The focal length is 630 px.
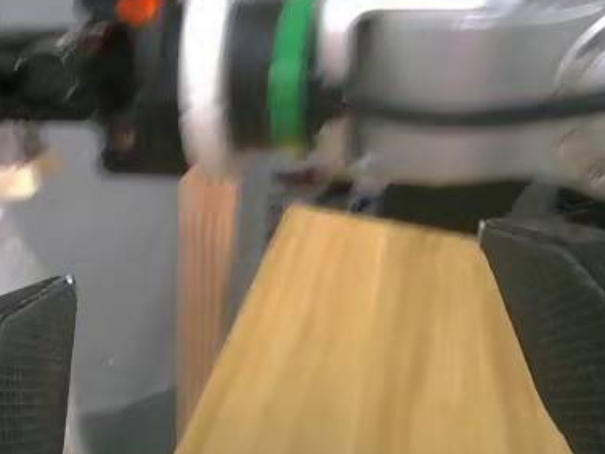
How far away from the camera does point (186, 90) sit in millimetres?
168

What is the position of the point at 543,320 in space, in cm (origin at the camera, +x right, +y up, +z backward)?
(3.4, -1.3, -9.1)

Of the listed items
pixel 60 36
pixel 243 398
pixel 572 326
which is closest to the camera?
pixel 572 326

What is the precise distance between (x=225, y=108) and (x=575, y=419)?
119 millimetres

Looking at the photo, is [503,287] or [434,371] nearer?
[503,287]

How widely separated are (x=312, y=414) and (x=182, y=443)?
0.087m

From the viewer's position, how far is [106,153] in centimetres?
18.4

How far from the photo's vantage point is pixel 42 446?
0.081m

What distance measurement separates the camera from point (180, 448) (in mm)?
376

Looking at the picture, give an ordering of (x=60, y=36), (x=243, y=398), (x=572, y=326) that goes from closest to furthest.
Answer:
(x=572, y=326) < (x=60, y=36) < (x=243, y=398)

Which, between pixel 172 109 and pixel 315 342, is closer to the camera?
pixel 172 109

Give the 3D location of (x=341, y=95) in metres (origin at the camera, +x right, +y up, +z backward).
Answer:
(0.010, 0.036, -0.175)

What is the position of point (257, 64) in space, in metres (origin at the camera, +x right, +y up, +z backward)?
(-0.012, 0.044, -0.170)

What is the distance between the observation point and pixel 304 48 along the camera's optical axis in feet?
0.564

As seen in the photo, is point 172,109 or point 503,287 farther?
point 172,109

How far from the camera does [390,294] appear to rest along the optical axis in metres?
0.525

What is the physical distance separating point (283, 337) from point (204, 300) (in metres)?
0.131

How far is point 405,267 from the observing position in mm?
560

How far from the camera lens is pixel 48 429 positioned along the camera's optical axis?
86 millimetres

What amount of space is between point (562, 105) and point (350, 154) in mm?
57

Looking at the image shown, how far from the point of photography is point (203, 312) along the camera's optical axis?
0.583 meters

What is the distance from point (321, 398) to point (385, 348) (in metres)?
0.073
